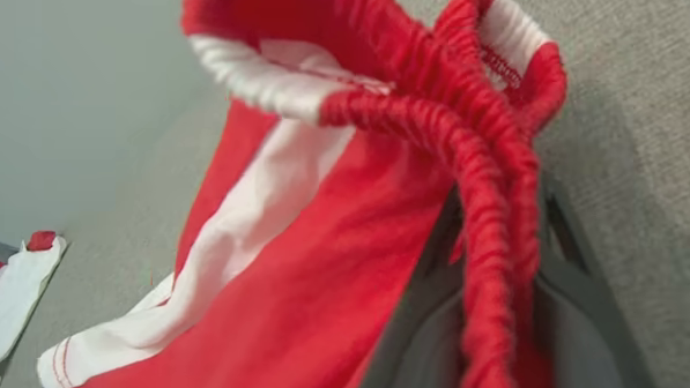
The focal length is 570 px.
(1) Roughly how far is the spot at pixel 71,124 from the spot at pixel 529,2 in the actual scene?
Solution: Approx. 76.6 cm.
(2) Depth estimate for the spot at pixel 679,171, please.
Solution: Approx. 12.2 cm.
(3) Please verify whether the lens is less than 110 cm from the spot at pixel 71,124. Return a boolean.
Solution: True
